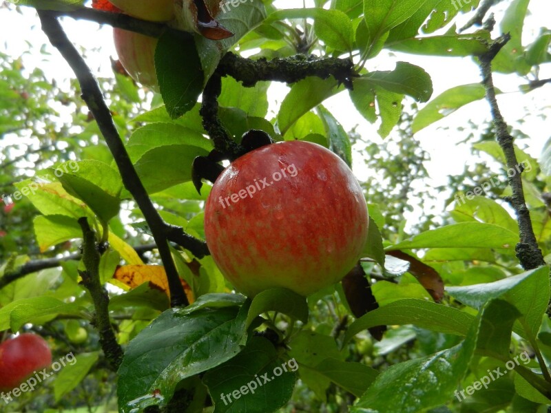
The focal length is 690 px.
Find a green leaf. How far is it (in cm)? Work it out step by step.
Pixel: (414, 317)
Edges: (350, 324), (473, 317)
Apparent span = sqrt((473 - 350)^2 + (324 - 317)^2) = 123 px
True span ≈ 5.2 cm
Distance = focal length * true span / apparent span = 690 * 5.2 / 123 = 29.2 cm
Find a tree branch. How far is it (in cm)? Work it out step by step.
Pixel: (118, 151)
Edges: (44, 10), (186, 303)
Apparent span = sqrt((186 - 44)^2 + (303 - 10)^2) = 326 px
True span ≈ 16.5 cm
Distance = focal length * true span / apparent span = 690 * 16.5 / 326 = 34.9 cm
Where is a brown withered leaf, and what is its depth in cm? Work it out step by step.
Pixel: (149, 277)
Edges: (116, 270), (192, 292)
Apparent span = sqrt((192 - 116)^2 + (292 - 270)^2) = 79 px
True span ≈ 4.6 cm
Distance = focal length * true span / apparent span = 690 * 4.6 / 79 = 40.2 cm
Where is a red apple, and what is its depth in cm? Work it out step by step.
Pixel: (286, 219)
Edges: (206, 237), (364, 200)
Apparent span = sqrt((364 - 206)^2 + (237 - 200)^2) = 162 px
True span ≈ 7.3 cm
Distance = focal length * true span / apparent span = 690 * 7.3 / 162 = 31.1 cm
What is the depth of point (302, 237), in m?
0.298
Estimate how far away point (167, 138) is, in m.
0.382
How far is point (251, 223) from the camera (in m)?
0.302
